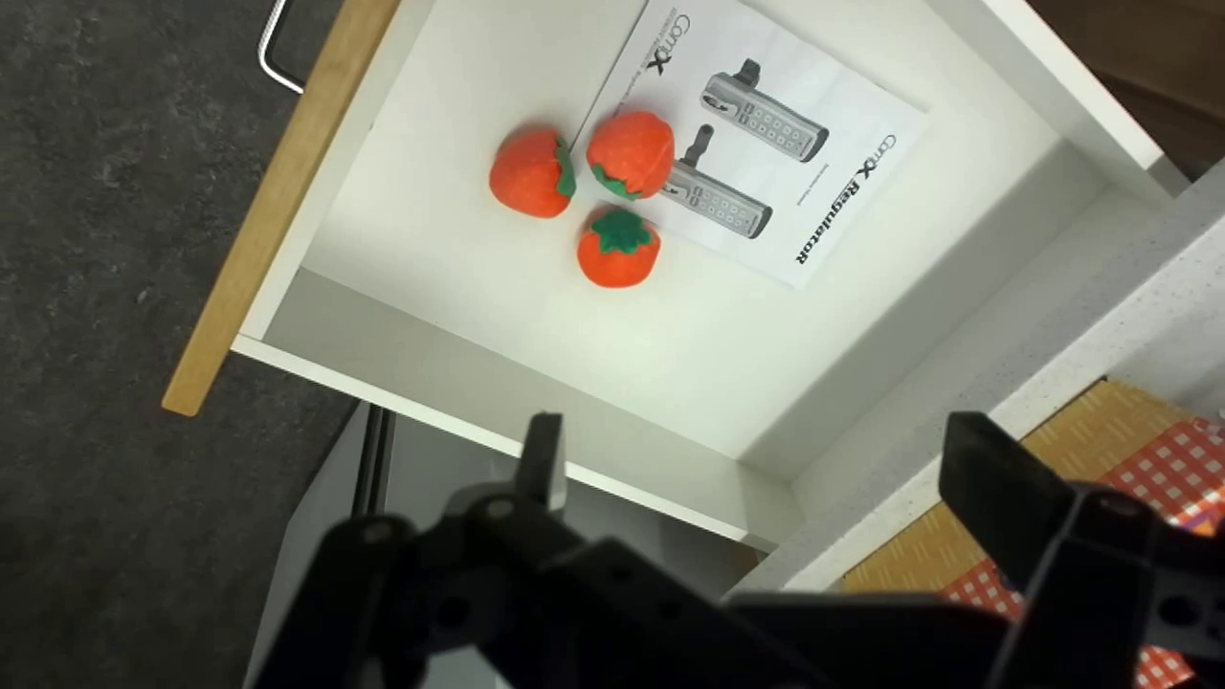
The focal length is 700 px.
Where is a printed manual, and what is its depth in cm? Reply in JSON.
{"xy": [841, 125], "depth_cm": 46.7}
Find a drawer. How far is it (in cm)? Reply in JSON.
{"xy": [690, 354], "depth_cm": 56.8}
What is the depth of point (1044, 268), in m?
0.536
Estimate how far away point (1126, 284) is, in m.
0.395
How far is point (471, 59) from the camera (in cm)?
41.6
